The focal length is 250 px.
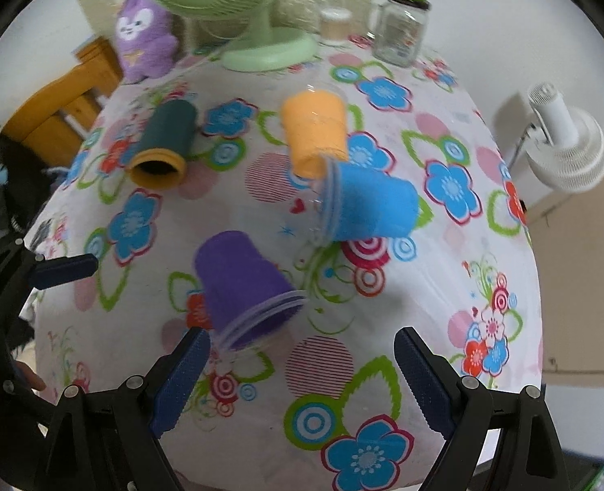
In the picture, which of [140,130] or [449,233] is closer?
[449,233]

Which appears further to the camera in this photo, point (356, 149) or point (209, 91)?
point (209, 91)

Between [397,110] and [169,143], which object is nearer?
[169,143]

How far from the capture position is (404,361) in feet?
0.326

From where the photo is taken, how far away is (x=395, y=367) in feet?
0.626

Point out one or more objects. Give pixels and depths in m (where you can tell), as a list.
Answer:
- flowered tablecloth [446, 268]: 0.218 m
- glass jar [401, 28]
- green fan [263, 44]
- purple cup [247, 286]: 0.154 m
- blue cup [369, 209]: 0.177 m
- orange cup [316, 132]: 0.209 m

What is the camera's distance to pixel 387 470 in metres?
0.154

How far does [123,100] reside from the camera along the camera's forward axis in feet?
1.126

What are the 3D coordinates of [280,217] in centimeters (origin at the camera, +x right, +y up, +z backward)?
(-2.1, 2.7, -24.0)

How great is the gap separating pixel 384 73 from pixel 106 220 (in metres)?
0.464

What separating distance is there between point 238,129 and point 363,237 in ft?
0.683

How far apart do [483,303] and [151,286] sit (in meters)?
0.343

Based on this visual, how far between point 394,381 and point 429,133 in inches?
11.65

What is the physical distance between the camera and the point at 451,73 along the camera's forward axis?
1.119ft

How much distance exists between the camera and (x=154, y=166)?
257 millimetres

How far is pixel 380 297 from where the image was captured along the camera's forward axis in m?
0.212

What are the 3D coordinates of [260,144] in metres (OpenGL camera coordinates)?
(-0.048, 0.118, -0.272)

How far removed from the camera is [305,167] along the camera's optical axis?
0.740 feet
